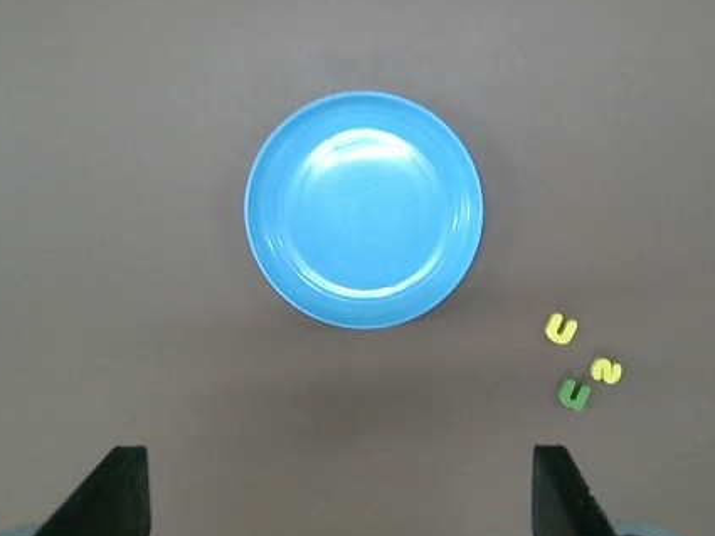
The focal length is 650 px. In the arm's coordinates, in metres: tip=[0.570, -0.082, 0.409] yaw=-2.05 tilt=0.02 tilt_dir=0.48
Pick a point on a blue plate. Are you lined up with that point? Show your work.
Blue plate: at (365, 197)
Where the gripper would land: (379, 249)
Offset right in the picture ≈ -0.010 m
Offset up in the picture ≈ 0.045 m
Picture right, in the arm's axes = (cos(yaw), sin(yaw)) = (cos(-2.05), sin(-2.05)) = (-0.461, -0.887)
Picture up, in the arm's axes = (-sin(yaw), cos(yaw)) = (0.887, -0.461)
Move = offset right × picture right + offset up × picture up = -0.010 × (-0.461, -0.887) + 0.045 × (0.887, -0.461) = (0.045, -0.012) m
New position = tip + move = (0.570, -0.082) + (0.045, -0.012) = (0.615, -0.094) m
Length of the move = √(0.045² + (-0.012)²) = 0.047 m
Lined up (within 0.02 m)? 0.047 ≥ 0.02, so no
